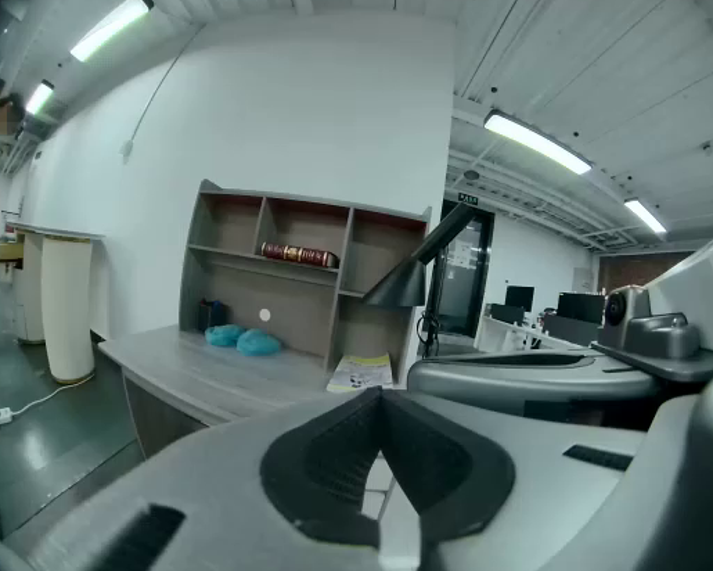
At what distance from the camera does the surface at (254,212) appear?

81.0 centimeters

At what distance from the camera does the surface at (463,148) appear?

221.8 centimeters

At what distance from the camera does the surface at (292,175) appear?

81.4 centimeters

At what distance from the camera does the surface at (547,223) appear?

277.9 centimeters

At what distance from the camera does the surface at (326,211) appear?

73.2 centimeters

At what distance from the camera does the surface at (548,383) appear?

5.6 centimeters

